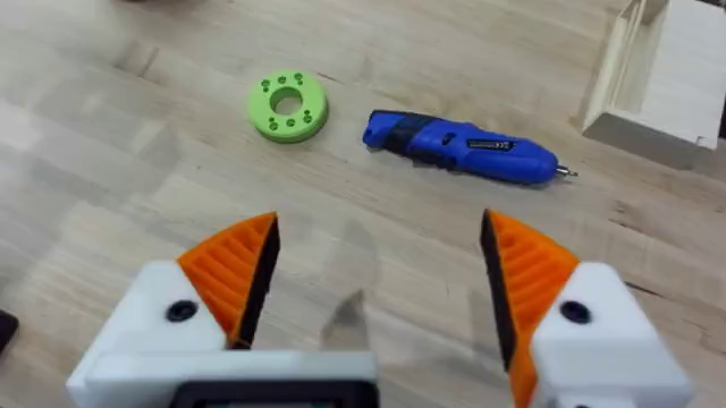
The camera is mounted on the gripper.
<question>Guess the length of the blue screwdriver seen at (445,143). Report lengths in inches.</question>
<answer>8.7</answer>
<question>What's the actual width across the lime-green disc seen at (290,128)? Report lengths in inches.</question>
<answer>3.5</answer>
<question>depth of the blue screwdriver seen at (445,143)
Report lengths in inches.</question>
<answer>17.0</answer>
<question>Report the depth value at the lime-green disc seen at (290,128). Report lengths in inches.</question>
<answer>18.1</answer>
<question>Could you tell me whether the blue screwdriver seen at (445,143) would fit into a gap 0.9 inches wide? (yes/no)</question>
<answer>No.</answer>
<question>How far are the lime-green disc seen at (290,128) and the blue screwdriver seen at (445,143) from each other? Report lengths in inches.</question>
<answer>6.6</answer>
